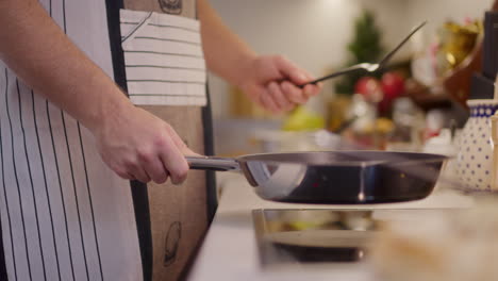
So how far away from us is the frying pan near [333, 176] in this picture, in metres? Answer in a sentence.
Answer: It's roughly 1.17 m from the lens.
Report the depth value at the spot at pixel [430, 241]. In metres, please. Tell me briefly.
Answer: Somewhere near 0.96 m.
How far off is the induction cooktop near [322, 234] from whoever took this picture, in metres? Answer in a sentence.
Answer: It's roughly 1.16 m from the lens.
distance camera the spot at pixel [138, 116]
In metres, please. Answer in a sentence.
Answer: It's 1.28 m away.
